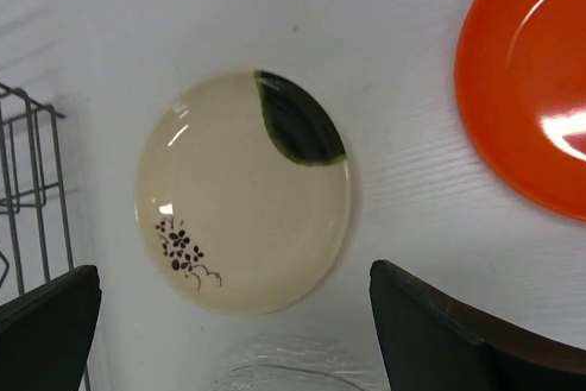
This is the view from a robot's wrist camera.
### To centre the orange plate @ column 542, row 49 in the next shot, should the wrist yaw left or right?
right

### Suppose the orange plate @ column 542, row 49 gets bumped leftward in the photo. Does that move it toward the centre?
yes

